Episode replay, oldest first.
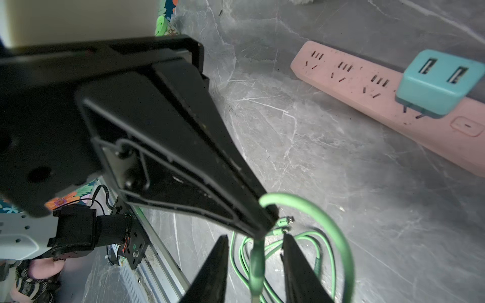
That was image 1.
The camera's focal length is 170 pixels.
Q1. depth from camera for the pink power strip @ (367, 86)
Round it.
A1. 19 cm

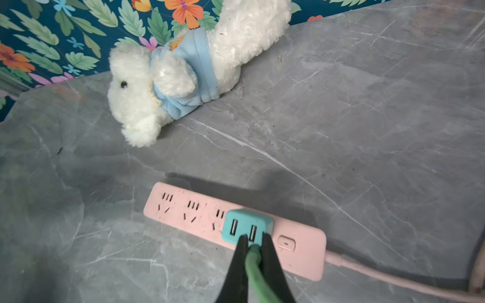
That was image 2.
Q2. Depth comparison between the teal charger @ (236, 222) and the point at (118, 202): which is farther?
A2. The point at (118, 202)

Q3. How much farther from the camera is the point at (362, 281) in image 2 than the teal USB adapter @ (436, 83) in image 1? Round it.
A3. 5 cm

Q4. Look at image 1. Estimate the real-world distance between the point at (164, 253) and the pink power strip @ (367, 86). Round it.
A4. 44 cm

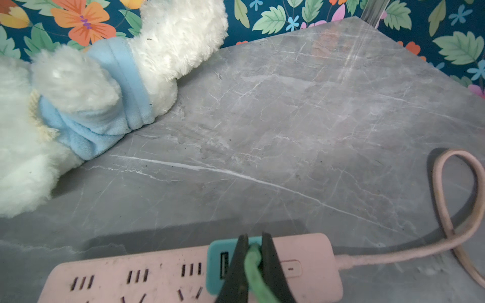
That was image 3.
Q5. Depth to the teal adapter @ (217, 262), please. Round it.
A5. 12 cm

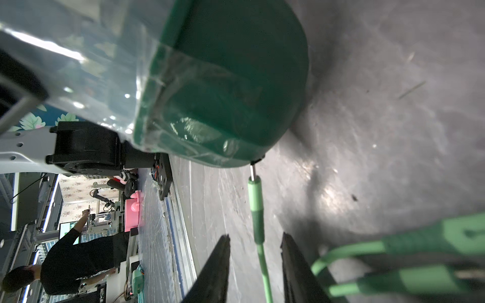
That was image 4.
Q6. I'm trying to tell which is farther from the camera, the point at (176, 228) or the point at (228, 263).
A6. The point at (176, 228)

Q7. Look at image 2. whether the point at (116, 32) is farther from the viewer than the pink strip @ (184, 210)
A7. Yes

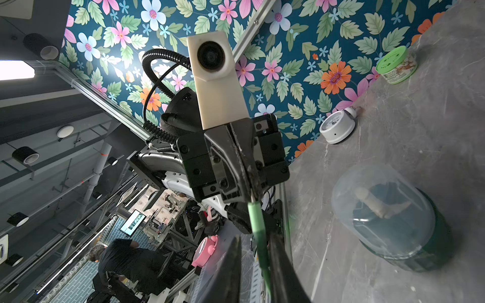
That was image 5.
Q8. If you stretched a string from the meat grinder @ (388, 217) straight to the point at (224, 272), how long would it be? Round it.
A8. 18 cm

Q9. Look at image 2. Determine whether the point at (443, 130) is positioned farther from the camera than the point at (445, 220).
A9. Yes

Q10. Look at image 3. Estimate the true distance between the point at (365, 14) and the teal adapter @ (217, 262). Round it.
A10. 55 cm

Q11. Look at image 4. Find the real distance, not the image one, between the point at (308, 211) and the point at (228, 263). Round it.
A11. 5 cm

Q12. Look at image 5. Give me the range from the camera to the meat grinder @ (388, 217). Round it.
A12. 17 cm

